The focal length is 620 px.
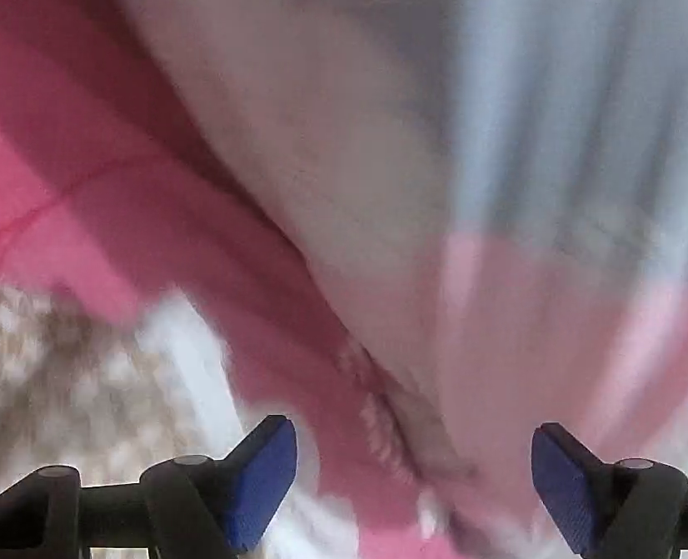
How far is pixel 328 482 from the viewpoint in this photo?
0.30 metres

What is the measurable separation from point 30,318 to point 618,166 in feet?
0.57

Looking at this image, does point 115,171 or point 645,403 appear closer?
point 115,171

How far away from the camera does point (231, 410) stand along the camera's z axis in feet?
0.73

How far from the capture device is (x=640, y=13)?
0.458 ft

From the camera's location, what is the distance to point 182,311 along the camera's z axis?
0.672 feet

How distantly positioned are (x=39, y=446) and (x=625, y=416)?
0.24 m

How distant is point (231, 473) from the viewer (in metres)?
0.10

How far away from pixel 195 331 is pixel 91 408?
0.181 feet

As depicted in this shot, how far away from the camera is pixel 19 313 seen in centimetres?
14.5

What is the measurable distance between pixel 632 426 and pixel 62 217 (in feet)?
0.84

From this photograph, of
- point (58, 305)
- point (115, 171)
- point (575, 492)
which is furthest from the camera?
point (115, 171)

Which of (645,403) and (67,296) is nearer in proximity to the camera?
(67,296)

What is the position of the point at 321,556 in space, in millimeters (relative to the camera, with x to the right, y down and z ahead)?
(-13, 129, 273)

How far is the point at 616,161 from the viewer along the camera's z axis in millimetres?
174

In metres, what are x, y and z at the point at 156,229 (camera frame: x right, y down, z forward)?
(-0.068, -0.018, 0.220)

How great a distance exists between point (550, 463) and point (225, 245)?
0.583 ft

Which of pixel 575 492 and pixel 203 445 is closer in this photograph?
pixel 575 492

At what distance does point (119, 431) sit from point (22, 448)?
1.40 inches

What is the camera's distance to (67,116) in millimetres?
178

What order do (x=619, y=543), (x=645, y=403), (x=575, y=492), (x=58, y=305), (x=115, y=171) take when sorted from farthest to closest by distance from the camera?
(x=645, y=403), (x=115, y=171), (x=58, y=305), (x=575, y=492), (x=619, y=543)

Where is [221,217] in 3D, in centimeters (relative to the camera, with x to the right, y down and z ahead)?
(-5.1, -2.6, 25.4)

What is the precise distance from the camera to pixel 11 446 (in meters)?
0.13
